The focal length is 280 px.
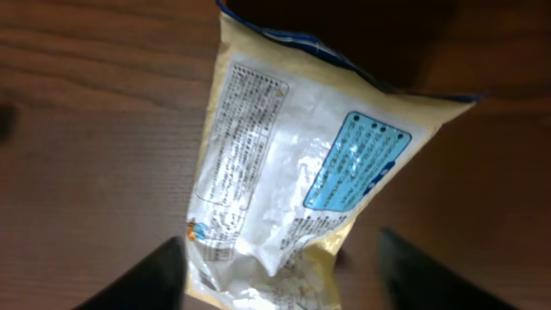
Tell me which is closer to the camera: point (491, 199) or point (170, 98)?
point (170, 98)

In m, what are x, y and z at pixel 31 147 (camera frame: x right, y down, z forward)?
(-0.167, -0.004, 0.191)

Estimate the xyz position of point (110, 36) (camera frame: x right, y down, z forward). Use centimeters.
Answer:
(-9.6, -6.9, 16.4)

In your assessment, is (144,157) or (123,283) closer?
(123,283)

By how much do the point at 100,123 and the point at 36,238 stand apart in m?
0.122

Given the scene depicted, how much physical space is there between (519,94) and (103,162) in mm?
283

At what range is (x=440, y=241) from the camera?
225 millimetres

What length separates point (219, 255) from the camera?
0.554ft

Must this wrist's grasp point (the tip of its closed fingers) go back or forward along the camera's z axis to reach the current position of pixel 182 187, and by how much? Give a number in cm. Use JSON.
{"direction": "forward", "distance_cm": 10.9}

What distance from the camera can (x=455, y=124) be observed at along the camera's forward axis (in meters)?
0.187

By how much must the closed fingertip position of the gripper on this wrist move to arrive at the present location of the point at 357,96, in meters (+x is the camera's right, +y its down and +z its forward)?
(0.037, -0.060, 0.026)

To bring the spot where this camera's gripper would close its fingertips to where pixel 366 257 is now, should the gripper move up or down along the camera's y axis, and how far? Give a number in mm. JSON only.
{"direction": "down", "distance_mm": 51}

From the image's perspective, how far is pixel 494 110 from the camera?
0.183 metres

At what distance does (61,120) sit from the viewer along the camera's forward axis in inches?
7.23

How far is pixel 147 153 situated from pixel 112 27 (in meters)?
0.081

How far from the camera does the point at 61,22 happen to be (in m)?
0.161

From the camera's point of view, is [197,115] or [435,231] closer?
[197,115]

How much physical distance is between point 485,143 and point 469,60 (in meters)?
0.061

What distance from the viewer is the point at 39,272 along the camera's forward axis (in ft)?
0.776

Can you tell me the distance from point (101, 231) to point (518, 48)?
1.036ft

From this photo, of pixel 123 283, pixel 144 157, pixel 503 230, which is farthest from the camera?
pixel 503 230

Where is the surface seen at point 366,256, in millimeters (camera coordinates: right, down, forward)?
(77, 85, 230)

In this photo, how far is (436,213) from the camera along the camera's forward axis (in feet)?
0.704

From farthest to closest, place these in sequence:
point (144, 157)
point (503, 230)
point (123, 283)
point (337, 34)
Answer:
point (503, 230) → point (144, 157) → point (337, 34) → point (123, 283)

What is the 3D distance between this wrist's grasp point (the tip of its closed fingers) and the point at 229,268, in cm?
9.0

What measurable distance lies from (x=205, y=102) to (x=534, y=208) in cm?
25.8

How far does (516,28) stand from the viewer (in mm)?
164
